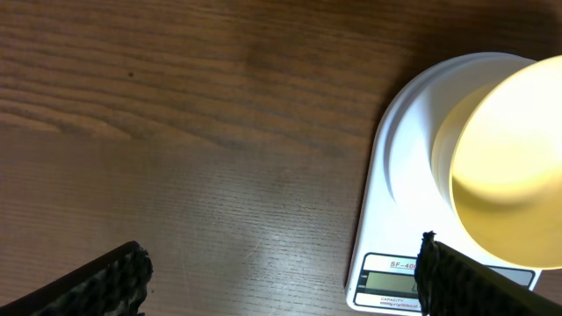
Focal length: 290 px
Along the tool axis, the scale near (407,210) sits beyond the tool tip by 107 mm.
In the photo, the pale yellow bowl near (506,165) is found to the right of the gripper.
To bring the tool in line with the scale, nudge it right.
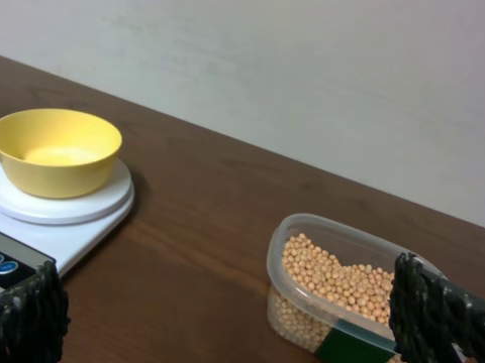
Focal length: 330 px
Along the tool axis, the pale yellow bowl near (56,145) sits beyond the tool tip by 266 mm.
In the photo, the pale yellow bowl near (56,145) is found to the left of the gripper.
